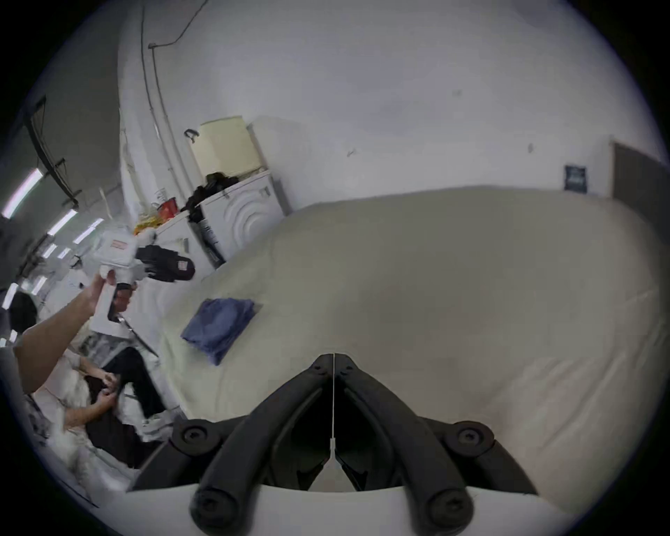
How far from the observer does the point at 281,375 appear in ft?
0.94

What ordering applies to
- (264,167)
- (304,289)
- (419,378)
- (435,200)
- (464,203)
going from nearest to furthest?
(419,378) < (304,289) < (464,203) < (435,200) < (264,167)

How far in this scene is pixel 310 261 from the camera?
580mm

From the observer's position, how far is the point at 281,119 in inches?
41.00

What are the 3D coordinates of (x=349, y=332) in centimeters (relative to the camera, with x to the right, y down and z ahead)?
(2.4, 11.0, 32.9)

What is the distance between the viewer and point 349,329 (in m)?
0.34

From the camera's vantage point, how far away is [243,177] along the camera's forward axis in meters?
1.18

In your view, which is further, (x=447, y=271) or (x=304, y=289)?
(x=304, y=289)

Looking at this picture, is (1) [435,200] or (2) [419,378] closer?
(2) [419,378]

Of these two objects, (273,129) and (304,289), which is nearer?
(304,289)

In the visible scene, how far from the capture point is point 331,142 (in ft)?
3.34

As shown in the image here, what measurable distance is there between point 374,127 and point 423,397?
1.13 metres

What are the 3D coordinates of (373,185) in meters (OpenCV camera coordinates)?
(0.222, -0.478, 1.066)

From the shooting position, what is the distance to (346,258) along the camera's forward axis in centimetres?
54.0

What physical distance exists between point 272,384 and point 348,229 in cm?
57.3

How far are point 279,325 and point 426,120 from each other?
106.0 centimetres

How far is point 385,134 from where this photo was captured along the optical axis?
0.86 meters

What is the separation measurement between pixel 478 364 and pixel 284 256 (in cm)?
61.3

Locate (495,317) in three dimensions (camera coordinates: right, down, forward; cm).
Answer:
(26.8, 8.2, 25.5)

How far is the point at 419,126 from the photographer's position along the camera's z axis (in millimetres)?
758

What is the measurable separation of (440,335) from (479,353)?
0.228ft

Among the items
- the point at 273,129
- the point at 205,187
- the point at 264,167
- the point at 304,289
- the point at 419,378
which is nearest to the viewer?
the point at 419,378

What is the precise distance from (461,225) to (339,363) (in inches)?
24.23
